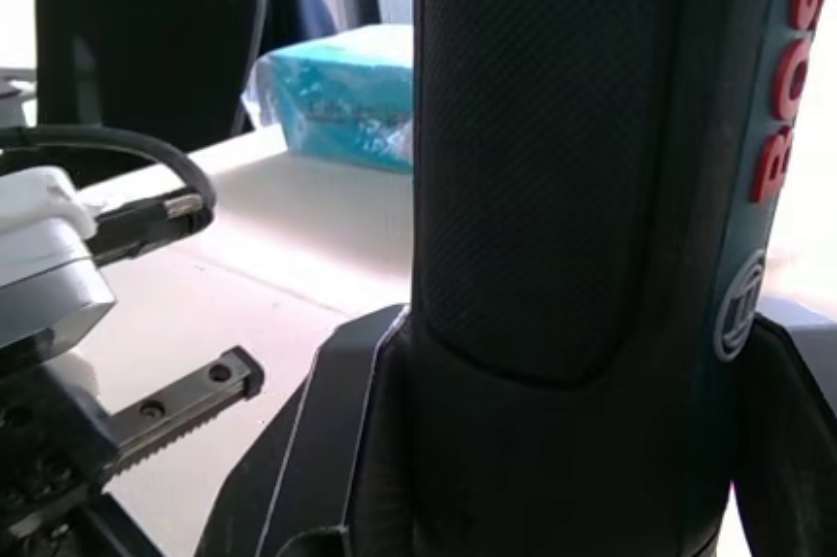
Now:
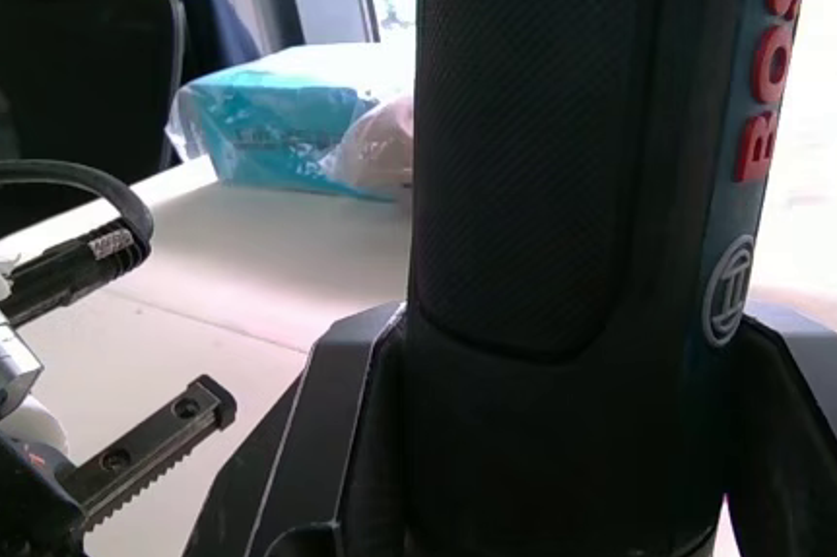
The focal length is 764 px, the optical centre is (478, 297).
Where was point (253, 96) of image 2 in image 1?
[328, 70]
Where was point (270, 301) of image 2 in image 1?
[329, 270]
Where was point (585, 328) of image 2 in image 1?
moved
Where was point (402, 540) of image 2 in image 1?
on the gripper
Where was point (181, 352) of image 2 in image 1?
[237, 311]
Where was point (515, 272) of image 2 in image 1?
moved
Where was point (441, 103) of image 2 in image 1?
on the gripper
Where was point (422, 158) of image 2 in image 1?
on the gripper
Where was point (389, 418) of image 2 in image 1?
on the gripper
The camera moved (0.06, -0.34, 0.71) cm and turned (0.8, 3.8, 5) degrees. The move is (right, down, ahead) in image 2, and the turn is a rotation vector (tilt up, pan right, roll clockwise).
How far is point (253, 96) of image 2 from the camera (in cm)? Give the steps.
Match in image 1: (328, 70)
Lens distortion: small
Corrected for the turn = (328, 70) rotated by (-0.8, -3.8, -5) degrees = (256, 94)
Parallax in x = 256 - 253 = 3 px, too small to triangulate
Depth by eye ≈ 59.9 cm
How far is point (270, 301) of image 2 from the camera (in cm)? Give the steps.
Match in image 1: (329, 270)
Lens distortion: small
Corrected for the turn = (329, 270) rotated by (-0.8, -3.8, -5) degrees = (274, 296)
Parallax in y = 296 - 301 = -5 px, too small to triangulate
Depth by eye ≈ 46.0 cm
